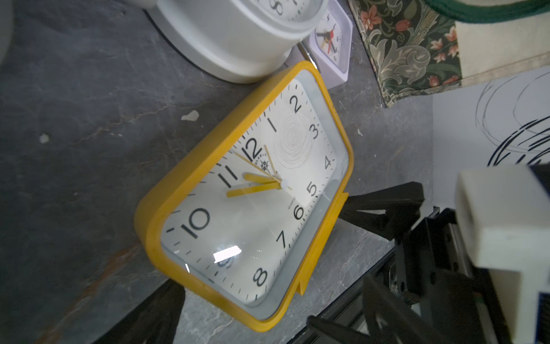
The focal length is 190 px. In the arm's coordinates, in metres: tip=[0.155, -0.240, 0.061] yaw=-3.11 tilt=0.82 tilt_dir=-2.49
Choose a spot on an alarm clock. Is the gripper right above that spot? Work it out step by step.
Alarm clock: at (233, 221)
Spot straight below the gripper: (244, 263)
Gap right in the image ≈ -0.006 m
Gap up in the image ≈ 0.024 m
Image right, in the arm's axes = (cos(yaw), sin(yaw)) = (cos(-3.11), sin(-3.11)) = (-1.000, -0.032)
Image up, in the arm's axes = (-sin(yaw), cos(yaw)) = (0.032, -1.000)
Move = gap right × image right + gap up × image up = -0.006 × (-1.000, -0.032) + 0.024 × (0.032, -1.000) = (0.007, -0.024) m
Goal = tip + move = (0.155, -0.240) + (0.007, -0.024) = (0.162, -0.264) m
Distance to move = √(0.007² + (-0.024)²) = 0.025 m
Lined up (within 0.02 m)? 0.025 ≥ 0.02, so no
